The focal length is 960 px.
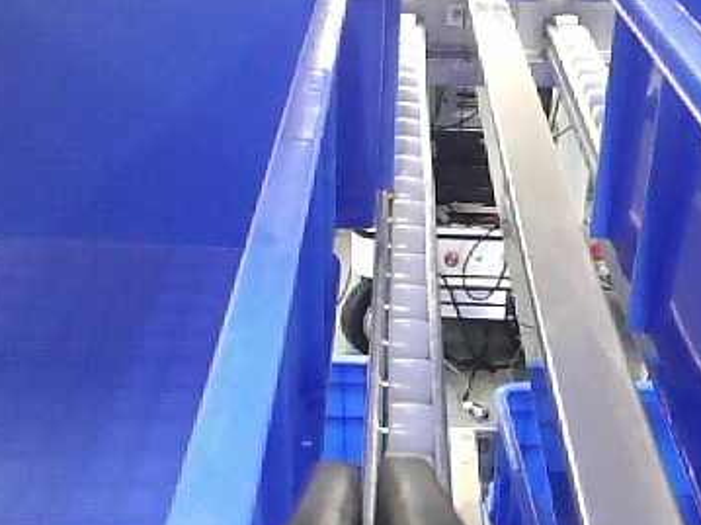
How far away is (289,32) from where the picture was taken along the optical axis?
1.655 ft

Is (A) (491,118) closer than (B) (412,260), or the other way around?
(B) (412,260)

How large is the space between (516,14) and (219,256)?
0.573 meters

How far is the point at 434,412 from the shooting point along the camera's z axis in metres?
0.464

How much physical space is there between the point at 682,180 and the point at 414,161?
0.297 meters

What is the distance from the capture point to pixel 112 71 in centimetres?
51.9

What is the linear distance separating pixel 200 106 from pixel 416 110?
0.284 meters

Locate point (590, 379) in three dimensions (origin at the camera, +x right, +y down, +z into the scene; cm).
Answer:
(10.2, 5.0, 40.8)

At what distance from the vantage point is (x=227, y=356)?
21.6cm

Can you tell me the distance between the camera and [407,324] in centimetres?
53.4

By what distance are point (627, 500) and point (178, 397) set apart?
211mm

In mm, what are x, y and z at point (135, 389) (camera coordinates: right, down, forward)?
(-101, 60, 456)

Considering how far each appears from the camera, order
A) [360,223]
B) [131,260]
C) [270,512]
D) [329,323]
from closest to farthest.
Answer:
1. [270,512]
2. [329,323]
3. [131,260]
4. [360,223]

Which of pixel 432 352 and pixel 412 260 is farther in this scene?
pixel 412 260

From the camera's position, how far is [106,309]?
51.4 cm

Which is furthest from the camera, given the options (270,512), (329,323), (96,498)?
(329,323)

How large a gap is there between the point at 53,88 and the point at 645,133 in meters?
0.312

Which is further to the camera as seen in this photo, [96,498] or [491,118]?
[491,118]

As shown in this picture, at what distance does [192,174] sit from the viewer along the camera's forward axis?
547 mm

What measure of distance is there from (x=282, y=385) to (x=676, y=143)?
0.265 m

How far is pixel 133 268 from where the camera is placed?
55.0 cm

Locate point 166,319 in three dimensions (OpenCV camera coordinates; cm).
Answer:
(-9.6, 3.0, 50.7)

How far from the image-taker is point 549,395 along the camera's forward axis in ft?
1.328
